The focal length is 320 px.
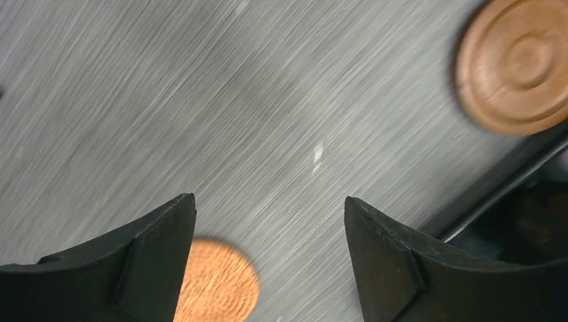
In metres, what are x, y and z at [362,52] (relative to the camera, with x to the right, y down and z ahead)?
(0.057, -0.079, 0.233)

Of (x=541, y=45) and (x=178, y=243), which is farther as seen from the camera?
(x=541, y=45)

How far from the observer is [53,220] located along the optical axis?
0.25 meters

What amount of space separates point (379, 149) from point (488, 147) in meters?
0.09

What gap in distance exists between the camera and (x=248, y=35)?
0.734 feet

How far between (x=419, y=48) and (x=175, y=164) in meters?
0.20

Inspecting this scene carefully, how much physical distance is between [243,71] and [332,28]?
71mm

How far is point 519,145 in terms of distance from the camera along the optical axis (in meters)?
0.26

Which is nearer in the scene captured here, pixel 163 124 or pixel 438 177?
pixel 163 124

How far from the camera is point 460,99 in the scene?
0.25 m

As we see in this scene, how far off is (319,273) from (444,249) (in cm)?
21.3

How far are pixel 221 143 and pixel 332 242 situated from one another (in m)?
0.13

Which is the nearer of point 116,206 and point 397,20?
point 397,20

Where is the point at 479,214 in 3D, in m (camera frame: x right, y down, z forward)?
(0.154, 0.042, 0.252)

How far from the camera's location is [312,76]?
0.770ft

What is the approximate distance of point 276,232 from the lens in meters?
0.27

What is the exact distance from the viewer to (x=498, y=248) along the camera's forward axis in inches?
10.93

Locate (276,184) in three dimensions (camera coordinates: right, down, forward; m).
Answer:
(-0.006, 0.019, 0.256)

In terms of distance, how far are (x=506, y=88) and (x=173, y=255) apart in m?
0.26

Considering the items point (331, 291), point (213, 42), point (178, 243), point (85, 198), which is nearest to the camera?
point (178, 243)

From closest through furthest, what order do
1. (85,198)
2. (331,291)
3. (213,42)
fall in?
(213,42), (85,198), (331,291)

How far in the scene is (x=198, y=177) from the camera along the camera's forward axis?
0.25 m

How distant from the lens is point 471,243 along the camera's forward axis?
0.28 m
